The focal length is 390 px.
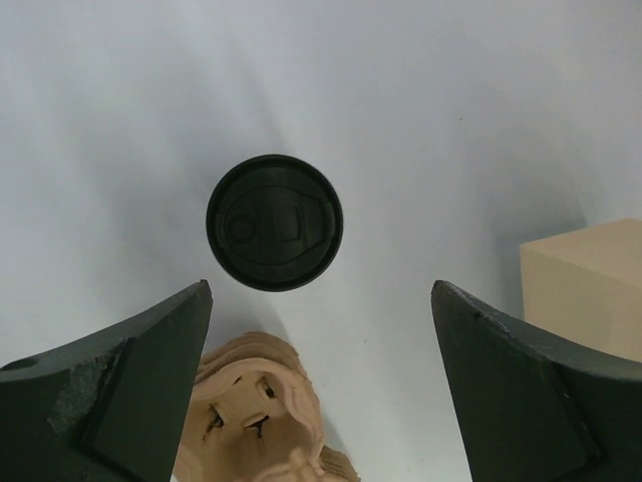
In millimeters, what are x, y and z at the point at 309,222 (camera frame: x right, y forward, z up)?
(-9, 243, 13)

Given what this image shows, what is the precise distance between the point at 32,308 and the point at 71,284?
0.037m

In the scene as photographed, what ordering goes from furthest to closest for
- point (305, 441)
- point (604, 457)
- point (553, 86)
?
point (553, 86)
point (305, 441)
point (604, 457)

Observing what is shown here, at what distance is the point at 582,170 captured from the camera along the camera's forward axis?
0.380 m

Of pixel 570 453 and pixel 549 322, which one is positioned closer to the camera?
pixel 570 453

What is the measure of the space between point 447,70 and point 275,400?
1.053ft

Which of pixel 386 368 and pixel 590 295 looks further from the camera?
pixel 386 368

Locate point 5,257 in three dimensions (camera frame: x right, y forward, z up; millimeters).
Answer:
(-259, 315, -11)

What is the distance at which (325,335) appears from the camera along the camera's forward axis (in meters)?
0.359

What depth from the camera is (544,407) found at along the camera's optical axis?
7.5 centimetres

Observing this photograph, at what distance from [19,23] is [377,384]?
0.422 metres

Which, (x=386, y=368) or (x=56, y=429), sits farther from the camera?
(x=386, y=368)

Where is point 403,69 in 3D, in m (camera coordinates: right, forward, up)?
(0.070, 0.347, 0.155)

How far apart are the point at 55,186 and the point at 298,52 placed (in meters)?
0.229

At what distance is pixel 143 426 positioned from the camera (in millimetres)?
96

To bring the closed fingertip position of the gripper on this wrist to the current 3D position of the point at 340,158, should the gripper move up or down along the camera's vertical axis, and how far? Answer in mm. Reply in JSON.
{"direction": "up", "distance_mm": 93}

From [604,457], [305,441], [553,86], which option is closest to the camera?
[604,457]

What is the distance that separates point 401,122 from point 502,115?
0.321 ft

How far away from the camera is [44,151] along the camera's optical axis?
0.312 metres

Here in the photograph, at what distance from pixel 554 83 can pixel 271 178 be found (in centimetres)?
30.3

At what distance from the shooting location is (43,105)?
1.014 ft

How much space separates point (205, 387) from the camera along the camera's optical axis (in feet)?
0.830

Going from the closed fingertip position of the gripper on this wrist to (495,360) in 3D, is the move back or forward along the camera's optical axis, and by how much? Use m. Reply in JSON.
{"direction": "back", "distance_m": 0.054}

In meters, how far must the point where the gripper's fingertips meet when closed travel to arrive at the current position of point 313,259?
0.097

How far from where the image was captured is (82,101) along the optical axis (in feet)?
1.026

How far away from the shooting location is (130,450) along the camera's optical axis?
0.292ft

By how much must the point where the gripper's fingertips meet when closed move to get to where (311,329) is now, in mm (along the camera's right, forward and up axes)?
(-10, 207, -60)
